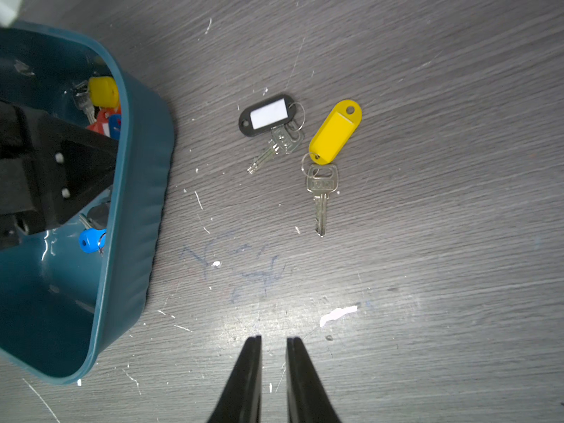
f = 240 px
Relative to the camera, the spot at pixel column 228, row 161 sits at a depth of 20.8 cm.
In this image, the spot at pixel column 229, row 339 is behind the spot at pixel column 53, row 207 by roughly 8.6 cm.
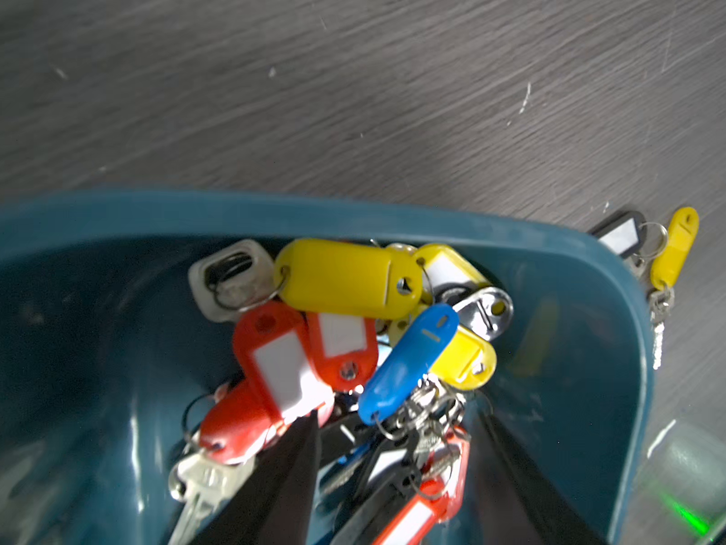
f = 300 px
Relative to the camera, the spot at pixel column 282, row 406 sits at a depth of 9.2 cm.
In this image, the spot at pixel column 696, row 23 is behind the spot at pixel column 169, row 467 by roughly 2.4 cm.
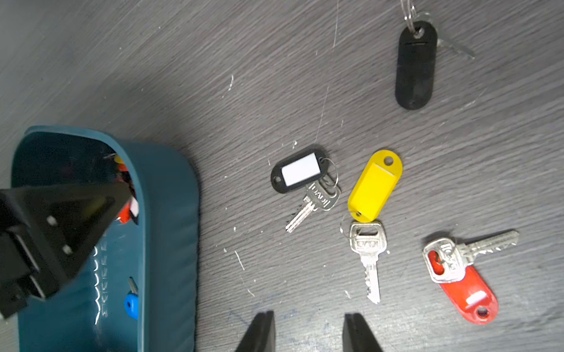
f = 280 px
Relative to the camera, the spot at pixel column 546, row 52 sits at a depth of 13.2 cm.
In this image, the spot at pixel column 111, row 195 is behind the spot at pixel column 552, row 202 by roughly 10.1 cm.
